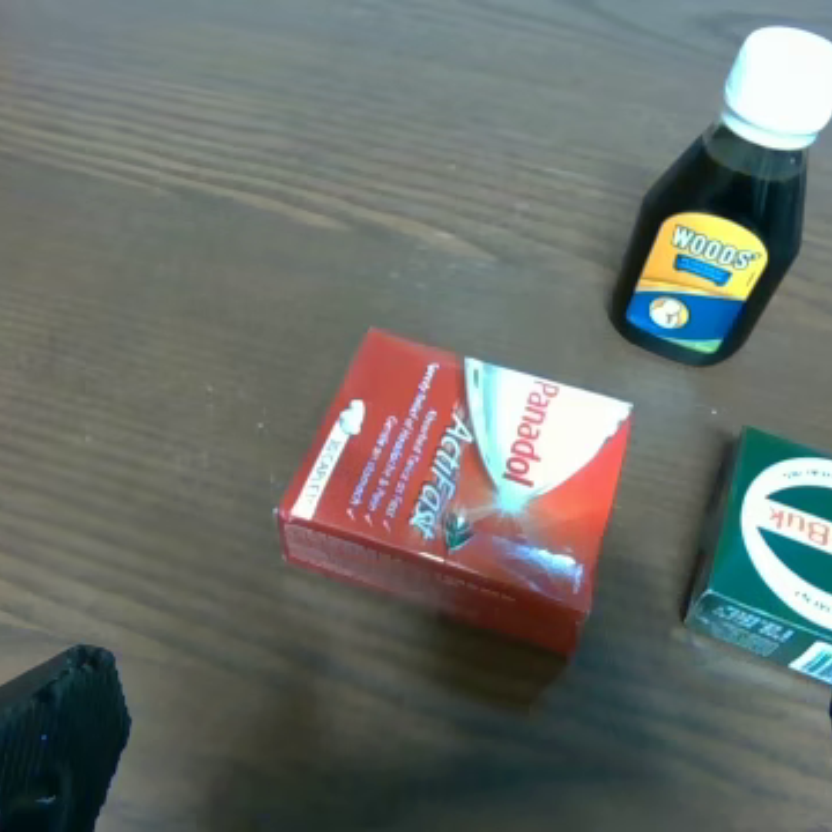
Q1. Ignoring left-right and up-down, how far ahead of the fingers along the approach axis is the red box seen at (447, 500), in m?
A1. 0.103 m.

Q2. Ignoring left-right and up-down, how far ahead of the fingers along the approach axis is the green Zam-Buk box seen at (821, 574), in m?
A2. 0.096 m.

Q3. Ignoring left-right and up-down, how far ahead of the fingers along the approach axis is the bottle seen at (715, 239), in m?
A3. 0.168 m.

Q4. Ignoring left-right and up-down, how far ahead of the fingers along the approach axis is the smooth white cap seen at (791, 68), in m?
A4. 0.154 m.

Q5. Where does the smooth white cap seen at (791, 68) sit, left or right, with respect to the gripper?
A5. Right.

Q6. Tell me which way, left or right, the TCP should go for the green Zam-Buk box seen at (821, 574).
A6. Right.

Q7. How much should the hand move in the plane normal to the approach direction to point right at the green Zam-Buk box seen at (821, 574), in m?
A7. 0.100 m right, 0.058 m down.

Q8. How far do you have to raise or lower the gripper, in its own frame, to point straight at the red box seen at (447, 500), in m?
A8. 0.038 m down.

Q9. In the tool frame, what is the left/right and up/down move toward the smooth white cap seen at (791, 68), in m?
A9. 0.090 m right, 0.068 m up.

